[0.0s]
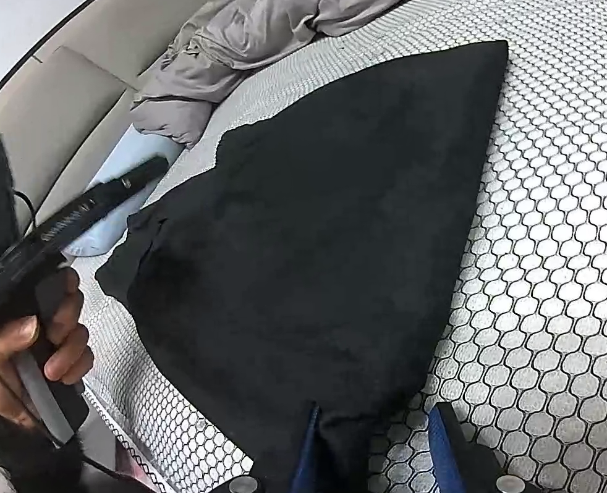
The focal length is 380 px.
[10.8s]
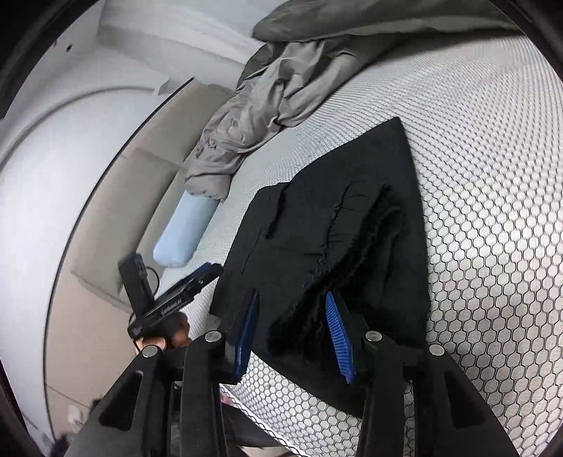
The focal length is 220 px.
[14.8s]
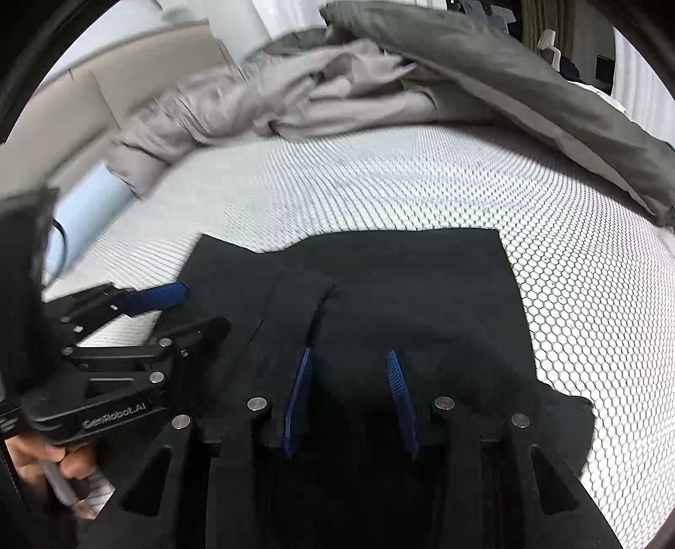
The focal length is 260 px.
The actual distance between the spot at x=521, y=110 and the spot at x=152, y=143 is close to 959 millimetres.
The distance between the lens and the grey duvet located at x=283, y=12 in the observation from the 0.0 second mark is 767 millimetres.
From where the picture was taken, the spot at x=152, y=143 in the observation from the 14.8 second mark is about 562 millimetres away.
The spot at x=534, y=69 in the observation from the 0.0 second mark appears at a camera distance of 230 millimetres.
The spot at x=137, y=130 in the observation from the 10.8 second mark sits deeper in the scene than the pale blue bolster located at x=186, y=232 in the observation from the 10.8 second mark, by 297 millimetres.
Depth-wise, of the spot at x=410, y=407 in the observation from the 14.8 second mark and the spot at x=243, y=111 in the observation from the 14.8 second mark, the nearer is the spot at x=410, y=407 in the observation from the 14.8 second mark.
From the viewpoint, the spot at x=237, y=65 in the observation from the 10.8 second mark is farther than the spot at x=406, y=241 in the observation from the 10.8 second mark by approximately 1309 millimetres.
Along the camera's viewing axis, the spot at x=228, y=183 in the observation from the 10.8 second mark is 1016 millimetres out.
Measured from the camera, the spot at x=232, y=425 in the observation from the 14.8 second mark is 65 millimetres away.
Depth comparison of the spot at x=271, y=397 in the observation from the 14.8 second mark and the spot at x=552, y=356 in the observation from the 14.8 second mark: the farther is the spot at x=552, y=356 in the observation from the 14.8 second mark.
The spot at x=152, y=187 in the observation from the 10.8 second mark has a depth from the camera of 1259 millimetres.
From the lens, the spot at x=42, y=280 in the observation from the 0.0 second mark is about 219 millimetres away.
